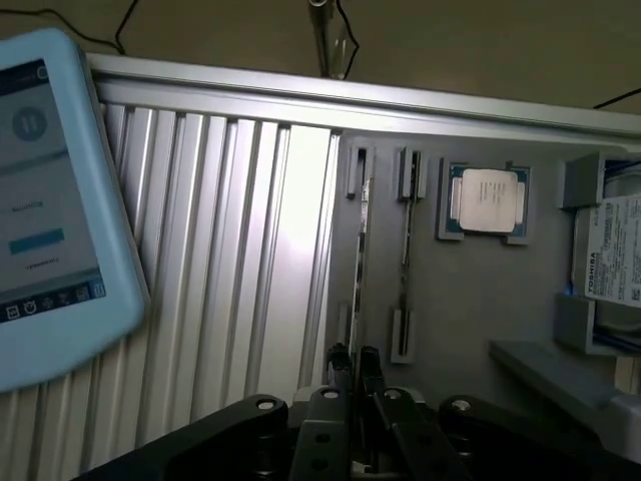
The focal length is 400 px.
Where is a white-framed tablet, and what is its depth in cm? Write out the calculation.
Position in the image: (50, 200)
Opposite edges: (74, 43), (74, 369)
Size in the image = 369 - 43 = 326 px
True size ~ 21.7 cm
Depth = focal length * true size / size in the image = 400 * 21.7 / 326 = 26.6 cm
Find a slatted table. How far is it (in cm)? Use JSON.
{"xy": [240, 251], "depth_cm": 29.6}
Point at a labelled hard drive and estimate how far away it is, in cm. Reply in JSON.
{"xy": [611, 261], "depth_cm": 22.9}
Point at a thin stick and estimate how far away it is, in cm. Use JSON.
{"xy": [406, 235], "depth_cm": 27.5}
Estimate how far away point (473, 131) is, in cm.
28.7
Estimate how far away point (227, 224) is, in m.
0.295
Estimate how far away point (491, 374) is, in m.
0.276
